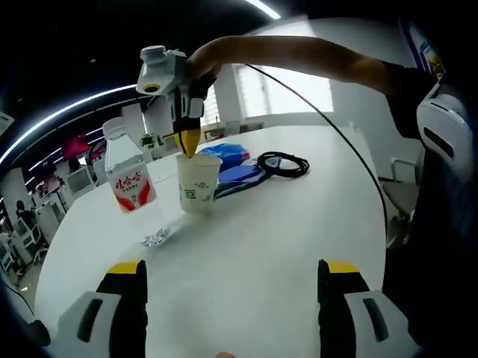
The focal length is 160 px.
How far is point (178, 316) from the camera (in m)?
0.10
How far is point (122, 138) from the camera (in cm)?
14.7
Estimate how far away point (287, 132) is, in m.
1.07
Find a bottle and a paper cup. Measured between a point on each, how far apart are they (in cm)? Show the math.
Bottle: at (128, 177), depth: about 14.8 cm
Paper cup: at (198, 171), depth: about 20.9 cm
Gap in the image plane: about 7.0 cm
Depth gap = 20.9 - 14.8 = 6.1 cm
Straight-line distance = sqrt(gap in the image plane^2 + depth gap^2) = sqrt(7.0^2 + 6.1^2) = 9.3 cm
